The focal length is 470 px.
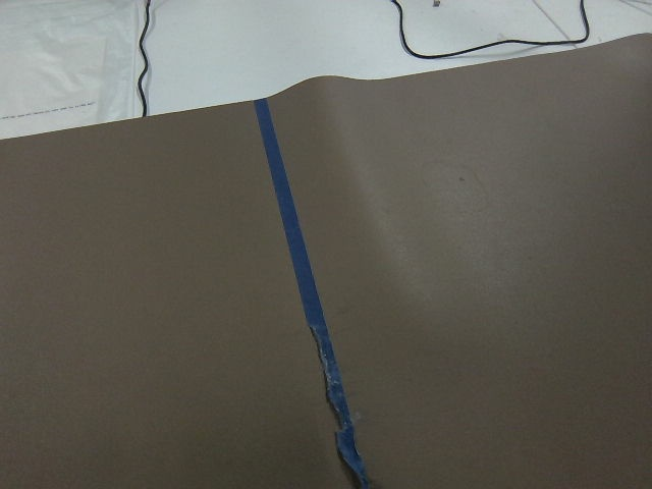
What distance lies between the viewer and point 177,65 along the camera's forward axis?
56.7cm

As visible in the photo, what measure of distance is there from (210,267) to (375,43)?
428mm

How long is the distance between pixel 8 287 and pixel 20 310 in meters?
0.019

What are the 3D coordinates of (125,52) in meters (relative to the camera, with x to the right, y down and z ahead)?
(-0.246, -0.239, 0.581)

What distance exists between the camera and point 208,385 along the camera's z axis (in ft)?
0.805

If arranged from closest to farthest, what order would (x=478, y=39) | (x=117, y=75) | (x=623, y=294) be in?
(x=623, y=294) < (x=117, y=75) < (x=478, y=39)

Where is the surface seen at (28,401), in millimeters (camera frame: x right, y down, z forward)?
(-152, 79, 240)

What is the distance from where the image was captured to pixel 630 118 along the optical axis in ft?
1.174

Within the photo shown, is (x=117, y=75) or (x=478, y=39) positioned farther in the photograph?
(x=478, y=39)

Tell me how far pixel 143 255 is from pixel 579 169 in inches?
11.67

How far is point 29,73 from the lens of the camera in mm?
558

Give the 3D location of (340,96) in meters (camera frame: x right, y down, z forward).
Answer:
(0.011, -0.118, 0.370)

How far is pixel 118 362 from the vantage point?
0.252 metres

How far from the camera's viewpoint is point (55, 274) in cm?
28.3

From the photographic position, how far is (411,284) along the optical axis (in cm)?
27.8

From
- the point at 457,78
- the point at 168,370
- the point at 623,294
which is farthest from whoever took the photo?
the point at 457,78

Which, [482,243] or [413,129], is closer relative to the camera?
[482,243]

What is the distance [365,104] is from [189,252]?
17.8cm

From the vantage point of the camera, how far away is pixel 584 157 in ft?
1.101

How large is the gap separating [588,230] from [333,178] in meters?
0.167

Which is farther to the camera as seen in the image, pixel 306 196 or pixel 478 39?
pixel 478 39

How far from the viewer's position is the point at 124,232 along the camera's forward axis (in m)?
0.300

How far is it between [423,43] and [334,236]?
1.322 feet
